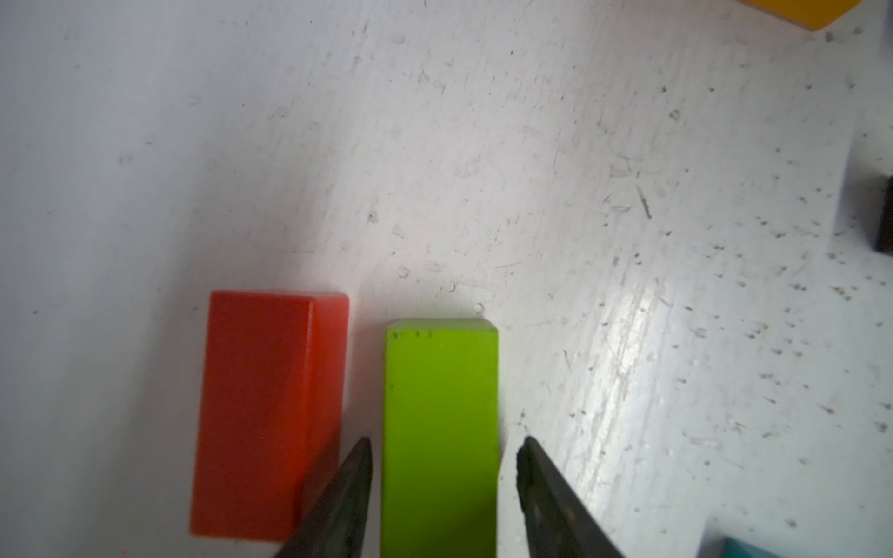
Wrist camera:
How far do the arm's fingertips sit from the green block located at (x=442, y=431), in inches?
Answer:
0.8 inches.
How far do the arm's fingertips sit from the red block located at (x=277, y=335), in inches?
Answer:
2.3 inches.
